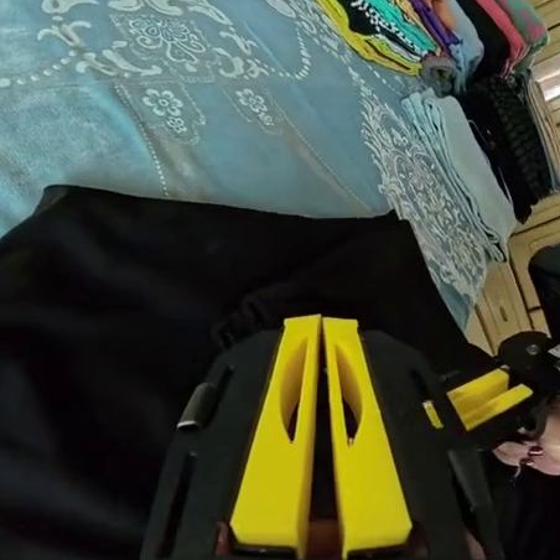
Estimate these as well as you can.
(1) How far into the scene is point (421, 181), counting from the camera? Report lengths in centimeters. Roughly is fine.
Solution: Point (421, 181) sits about 77 cm away.
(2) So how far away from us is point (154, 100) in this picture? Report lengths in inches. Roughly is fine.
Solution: The camera is 15 in from point (154, 100).
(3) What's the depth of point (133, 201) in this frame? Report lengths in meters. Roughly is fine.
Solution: It's roughly 0.29 m from the lens.
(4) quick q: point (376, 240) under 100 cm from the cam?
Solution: yes
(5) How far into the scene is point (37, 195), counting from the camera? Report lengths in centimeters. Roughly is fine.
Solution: Point (37, 195) sits about 26 cm away.
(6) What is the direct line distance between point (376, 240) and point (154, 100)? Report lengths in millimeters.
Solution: Approximately 335 mm.
